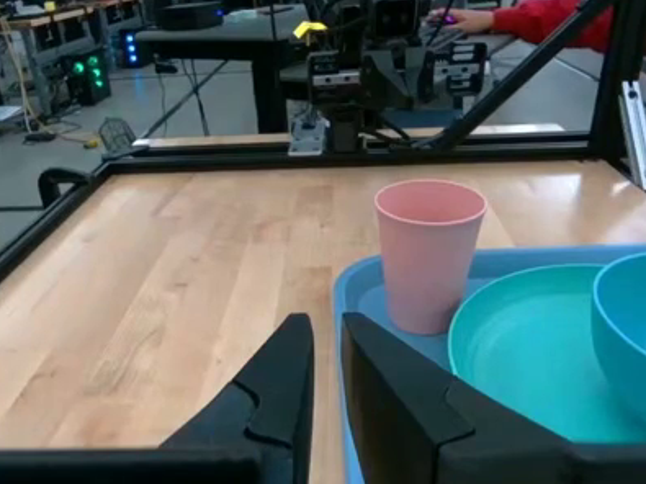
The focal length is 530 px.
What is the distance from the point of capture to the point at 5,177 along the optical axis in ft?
10.989

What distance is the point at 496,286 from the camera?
44.3cm

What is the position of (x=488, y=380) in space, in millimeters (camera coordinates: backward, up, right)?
(-377, -95, 112)

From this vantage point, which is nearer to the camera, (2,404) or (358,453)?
(358,453)

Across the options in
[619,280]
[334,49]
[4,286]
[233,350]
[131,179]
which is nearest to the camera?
[619,280]

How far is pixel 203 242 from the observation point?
2.001 ft

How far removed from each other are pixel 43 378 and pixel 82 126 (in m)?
4.287

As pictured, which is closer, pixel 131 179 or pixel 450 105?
pixel 450 105

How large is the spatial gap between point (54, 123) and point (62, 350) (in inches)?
179.00

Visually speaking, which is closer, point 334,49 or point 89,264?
point 89,264

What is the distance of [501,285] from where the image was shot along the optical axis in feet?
1.461

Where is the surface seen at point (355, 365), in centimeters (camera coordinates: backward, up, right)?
(-9.2, -2.1, 0.5)

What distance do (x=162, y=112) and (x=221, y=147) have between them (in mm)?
3792

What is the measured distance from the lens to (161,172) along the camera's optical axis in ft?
2.697

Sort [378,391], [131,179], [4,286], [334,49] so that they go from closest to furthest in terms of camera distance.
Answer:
[378,391] → [4,286] → [334,49] → [131,179]

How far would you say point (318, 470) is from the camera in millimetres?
335

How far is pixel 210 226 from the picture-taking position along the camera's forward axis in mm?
649

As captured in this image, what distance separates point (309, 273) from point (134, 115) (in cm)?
422.7

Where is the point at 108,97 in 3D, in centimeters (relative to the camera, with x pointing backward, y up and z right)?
(-499.8, 142.3, -210.9)

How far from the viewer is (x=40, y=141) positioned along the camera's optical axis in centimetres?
402.4

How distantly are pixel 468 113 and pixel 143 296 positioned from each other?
51.9 centimetres

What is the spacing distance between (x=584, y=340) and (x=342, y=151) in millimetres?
466

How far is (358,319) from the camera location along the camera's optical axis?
0.343 ft
